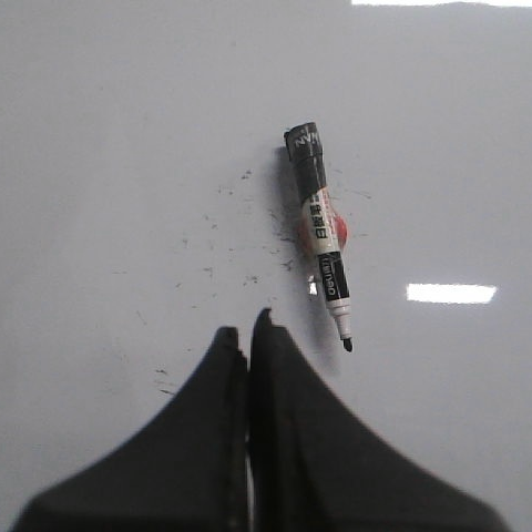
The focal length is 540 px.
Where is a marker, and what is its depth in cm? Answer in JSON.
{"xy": [304, 144], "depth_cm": 32.5}
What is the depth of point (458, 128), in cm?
35.4
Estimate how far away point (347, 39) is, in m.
0.364
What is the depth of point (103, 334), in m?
0.340
